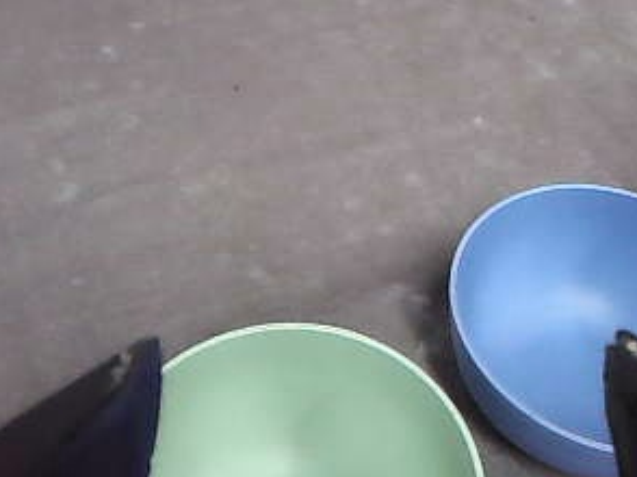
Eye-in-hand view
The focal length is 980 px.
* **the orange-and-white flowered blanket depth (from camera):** can't see any orange-and-white flowered blanket
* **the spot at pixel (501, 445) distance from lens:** 18.7 inches
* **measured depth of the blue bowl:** 20.0 inches
